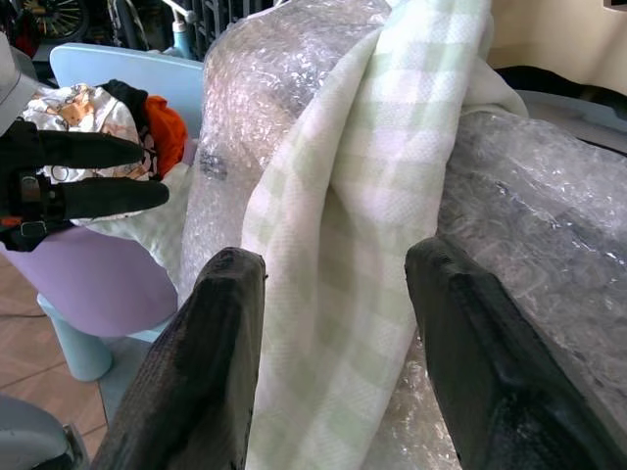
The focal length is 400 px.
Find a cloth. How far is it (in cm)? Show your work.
Position in the image: (168, 131)
Edge pixels: (153, 137), (185, 130)
Apparent size = √((185 - 153)² + (137 - 130)²) = 33 px
Actual size ≈ 4.7 cm
Depth = focal length × actual size / apparent size = 400 × 4.7 / 33 = 57.0 cm
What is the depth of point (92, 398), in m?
0.864
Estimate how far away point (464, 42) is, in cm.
15.1
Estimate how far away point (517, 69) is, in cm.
40.8
